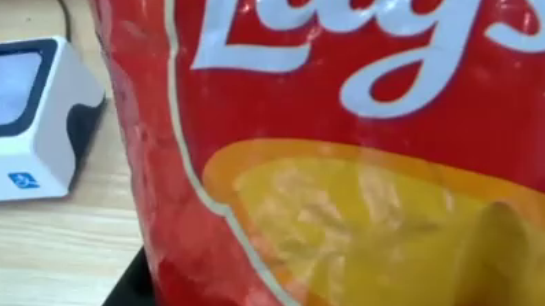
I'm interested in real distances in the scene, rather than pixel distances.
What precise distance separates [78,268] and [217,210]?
0.934ft

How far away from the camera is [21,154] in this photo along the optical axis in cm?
31.0

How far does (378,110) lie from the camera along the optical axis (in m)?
0.049

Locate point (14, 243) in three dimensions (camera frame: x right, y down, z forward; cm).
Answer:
(-18.1, 6.5, 32.9)

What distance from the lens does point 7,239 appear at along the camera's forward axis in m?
0.332

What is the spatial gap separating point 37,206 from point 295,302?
0.337 metres

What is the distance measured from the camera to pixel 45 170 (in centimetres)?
32.0

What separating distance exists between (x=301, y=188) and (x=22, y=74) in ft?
1.138

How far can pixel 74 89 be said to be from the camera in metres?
0.361

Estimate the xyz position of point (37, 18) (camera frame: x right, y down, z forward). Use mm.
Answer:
(-247, -142, 506)

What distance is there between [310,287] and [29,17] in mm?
550

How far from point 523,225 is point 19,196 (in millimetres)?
360

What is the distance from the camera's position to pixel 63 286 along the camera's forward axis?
0.301m

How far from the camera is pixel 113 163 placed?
35.5cm

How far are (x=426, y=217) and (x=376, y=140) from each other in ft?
0.036

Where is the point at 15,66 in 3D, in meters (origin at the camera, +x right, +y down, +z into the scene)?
(-0.186, -0.062, 0.348)

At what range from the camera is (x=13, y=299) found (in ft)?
0.994

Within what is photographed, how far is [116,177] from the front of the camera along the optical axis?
0.347m
